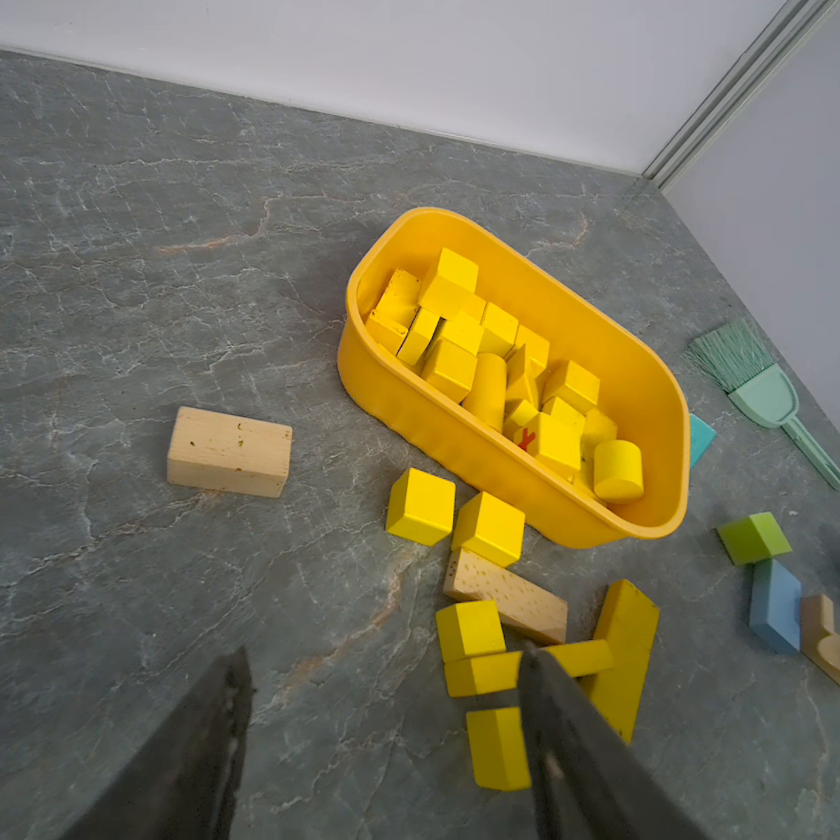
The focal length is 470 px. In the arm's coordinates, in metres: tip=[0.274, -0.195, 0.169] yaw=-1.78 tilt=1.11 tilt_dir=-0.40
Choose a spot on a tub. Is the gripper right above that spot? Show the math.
Tub: at (423, 426)
Going straight down, the gripper lands at: (250, 727)
Error right in the picture ≈ 0.077 m
Error up in the picture ≈ 0.146 m
Picture right, in the arm's axes = (cos(yaw), sin(yaw)) = (cos(-1.78), sin(-1.78)) = (-0.208, -0.978)
Picture up, in the arm's axes = (-sin(yaw), cos(yaw)) = (0.978, -0.208)
Move = error right · picture right + error up · picture up = 0.077 · (-0.208, -0.978) + 0.146 · (0.978, -0.208) = (0.127, -0.106) m
Target = tip + move = (0.274, -0.195) + (0.127, -0.106) = (0.401, -0.301) m
Distance to move = √(0.127² + (-0.106)²) = 0.165 m
Lined up (within 0.02 m)? 0.165 ≥ 0.02, so no
